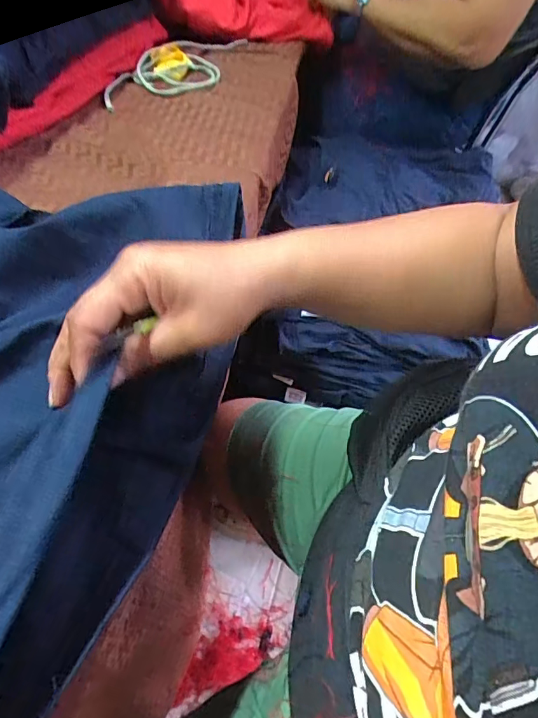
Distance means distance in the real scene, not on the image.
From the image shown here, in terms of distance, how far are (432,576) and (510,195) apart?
1.900m

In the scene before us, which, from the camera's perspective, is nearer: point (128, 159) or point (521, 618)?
point (521, 618)

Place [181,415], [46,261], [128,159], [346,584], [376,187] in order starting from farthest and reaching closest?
[376,187], [128,159], [46,261], [181,415], [346,584]

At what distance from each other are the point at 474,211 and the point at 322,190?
0.522 metres

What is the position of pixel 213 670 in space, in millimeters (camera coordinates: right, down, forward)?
(-95, 540, 768)

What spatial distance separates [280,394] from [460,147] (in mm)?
705

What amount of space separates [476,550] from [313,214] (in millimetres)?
662

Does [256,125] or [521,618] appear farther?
[256,125]

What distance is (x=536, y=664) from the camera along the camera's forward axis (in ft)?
0.445

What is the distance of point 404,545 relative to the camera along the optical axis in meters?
0.230

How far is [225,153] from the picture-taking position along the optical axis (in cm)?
52.4

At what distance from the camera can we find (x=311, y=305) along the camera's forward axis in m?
0.281

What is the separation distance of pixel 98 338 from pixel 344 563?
0.677 ft

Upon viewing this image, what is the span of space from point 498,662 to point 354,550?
146 millimetres

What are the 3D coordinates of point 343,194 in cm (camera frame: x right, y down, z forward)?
(13.5, -30.0, 80.7)

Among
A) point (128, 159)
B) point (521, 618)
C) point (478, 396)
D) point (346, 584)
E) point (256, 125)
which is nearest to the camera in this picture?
point (521, 618)

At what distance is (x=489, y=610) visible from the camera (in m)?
0.152

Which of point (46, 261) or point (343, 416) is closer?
point (46, 261)

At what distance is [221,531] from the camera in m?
0.898

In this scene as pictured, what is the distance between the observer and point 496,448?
0.182m

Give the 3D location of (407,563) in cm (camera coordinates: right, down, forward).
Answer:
(7.0, 10.3, 22.3)

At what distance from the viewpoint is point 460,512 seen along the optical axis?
20.2 cm

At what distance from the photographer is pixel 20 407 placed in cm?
26.6
